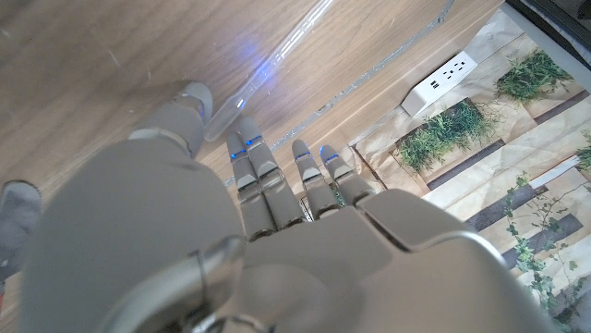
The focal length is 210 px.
### depth from camera for point (268, 44)
Tell me briefly.
The depth of point (268, 44) is 134 millimeters.

### Checking: how far is the pipette located at (269, 68) from my camera right now? Use a full sentence.
The z-distance from the camera to the pipette located at (269, 68) is 150 millimeters.

### Distance of point (527, 267) from the lens? Tell me briefly.
The camera sees point (527, 267) at a depth of 403 millimeters.

### Next, the distance between point (523, 263) and the pipette located at (269, 68). Use a full sentence.
Point (523, 263) and the pipette located at (269, 68) sit about 583 millimeters from each other.

### If I'm looking through this camera, how far away is point (235, 19)? Tell me briefly.
In camera coordinates, point (235, 19) has a depth of 108 millimeters.

### For my depth test, please say which of point (523, 263) and point (520, 55) is the farther object. Tell me briefly.
For point (523, 263) versus point (520, 55), the deeper object is point (520, 55).

### Along the viewing direction, how far away is point (367, 135)? Tell me briefly.
The z-distance from the camera to point (367, 135) is 520 millimeters.

### Report the depth value at point (373, 124). Tell me briefly.
The picture puts point (373, 124) at a depth of 520 millimeters.

